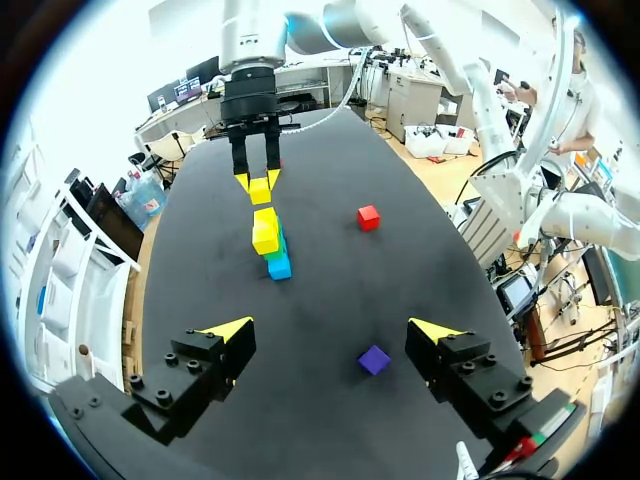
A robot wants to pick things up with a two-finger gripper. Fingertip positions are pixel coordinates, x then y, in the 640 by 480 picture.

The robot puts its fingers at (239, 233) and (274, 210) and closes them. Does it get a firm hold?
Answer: No

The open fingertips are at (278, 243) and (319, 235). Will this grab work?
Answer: No

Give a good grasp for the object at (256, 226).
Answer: [[251, 240], [288, 232]]

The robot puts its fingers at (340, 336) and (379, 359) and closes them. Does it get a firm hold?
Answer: No

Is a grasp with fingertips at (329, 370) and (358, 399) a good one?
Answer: No

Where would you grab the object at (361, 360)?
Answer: [[358, 374], [385, 347]]

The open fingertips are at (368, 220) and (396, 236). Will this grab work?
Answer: No

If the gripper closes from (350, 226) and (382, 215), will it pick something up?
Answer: Yes

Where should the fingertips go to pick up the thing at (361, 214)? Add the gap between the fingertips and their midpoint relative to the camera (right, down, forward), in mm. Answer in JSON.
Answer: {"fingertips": [[354, 214], [382, 228]], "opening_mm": 62, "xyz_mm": [71, -43, 387]}

